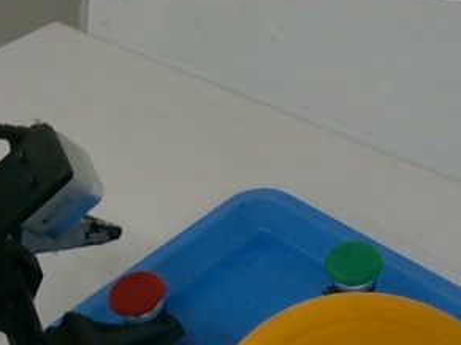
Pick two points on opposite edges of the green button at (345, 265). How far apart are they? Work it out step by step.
Real size ≈ 3.6 cm
Endpoints: (325, 265), (382, 265)
Size in pixels = 382 - 325 = 57 px
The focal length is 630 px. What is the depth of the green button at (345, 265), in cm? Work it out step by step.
Depth = focal length × real size / size in pixels = 630 × 3.6 / 57 = 39.8 cm
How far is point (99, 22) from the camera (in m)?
0.899
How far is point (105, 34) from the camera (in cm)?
89.6
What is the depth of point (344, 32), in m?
0.637
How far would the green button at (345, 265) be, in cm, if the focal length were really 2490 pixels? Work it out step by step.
Depth = focal length × real size / size in pixels = 2490 × 3.6 / 57 = 157.3 cm
